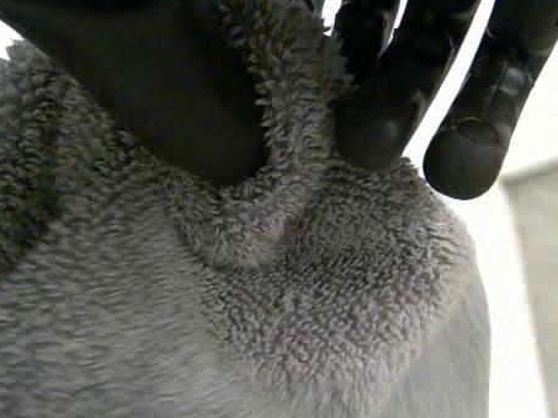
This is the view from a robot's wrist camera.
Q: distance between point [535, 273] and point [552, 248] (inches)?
About 2 inches, straight-line.
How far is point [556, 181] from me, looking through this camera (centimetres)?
It's roughly 77 centimetres from the lens.
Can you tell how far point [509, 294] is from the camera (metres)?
It's about 0.64 metres away.
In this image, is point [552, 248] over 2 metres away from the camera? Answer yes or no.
no
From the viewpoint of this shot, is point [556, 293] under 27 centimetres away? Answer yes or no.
no
